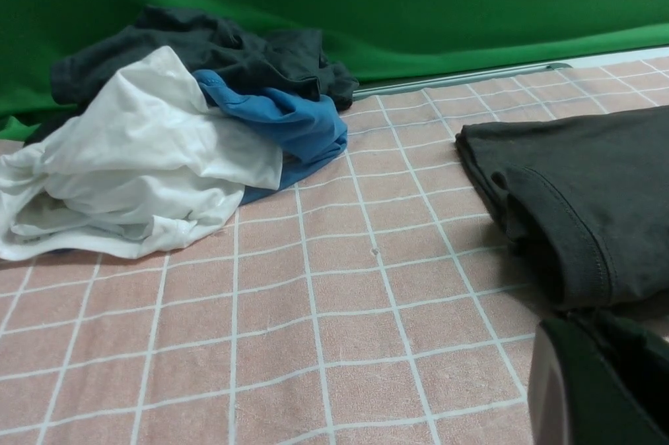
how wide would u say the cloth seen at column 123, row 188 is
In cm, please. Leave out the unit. 11.5
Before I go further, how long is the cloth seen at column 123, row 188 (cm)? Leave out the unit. 18.1
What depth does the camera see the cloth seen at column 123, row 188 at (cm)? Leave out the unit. 41.9
